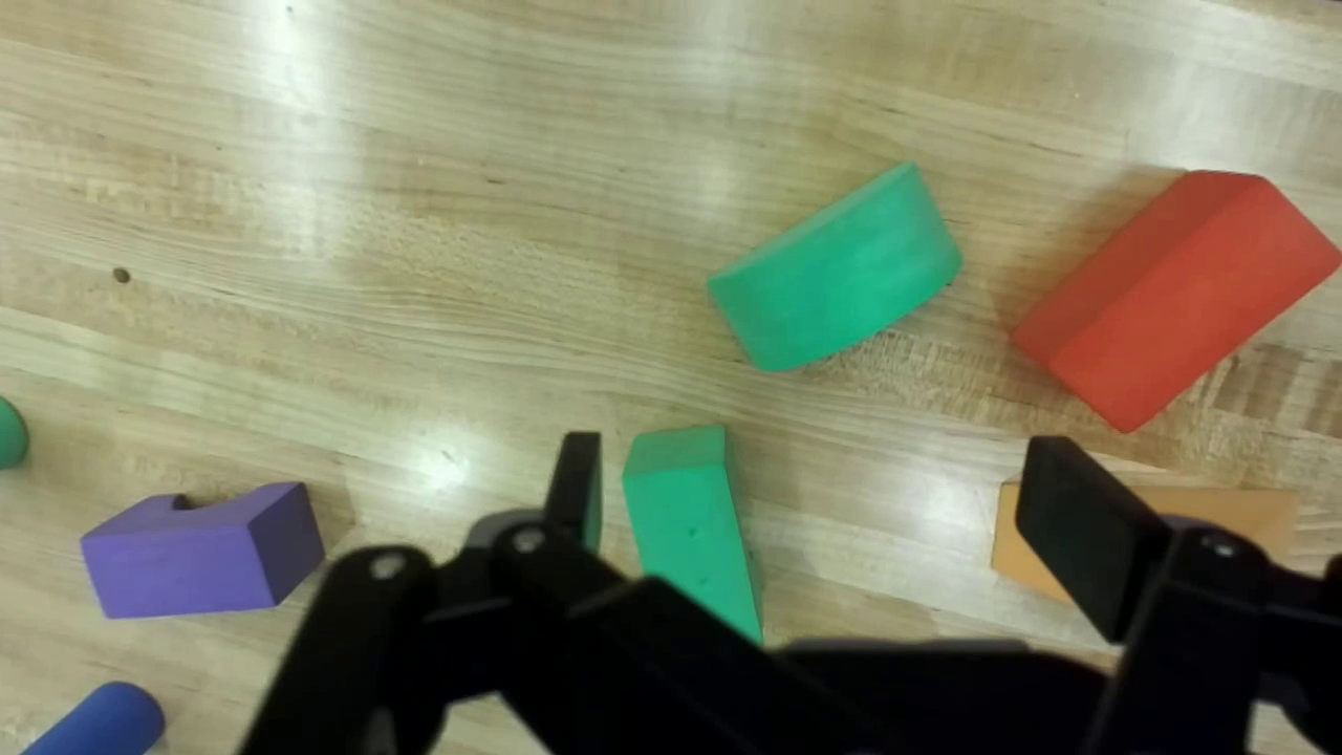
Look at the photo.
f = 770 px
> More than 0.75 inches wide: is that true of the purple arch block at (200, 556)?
yes
